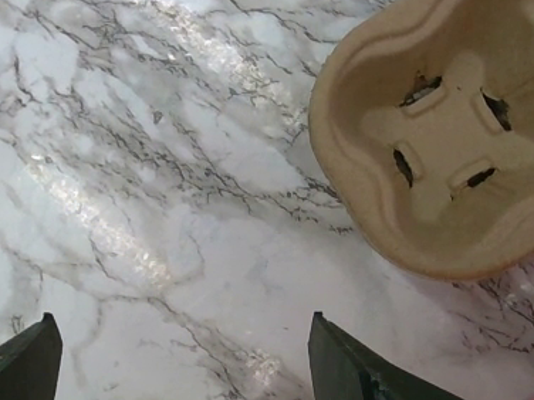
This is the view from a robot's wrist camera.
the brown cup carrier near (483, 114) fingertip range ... 7 in
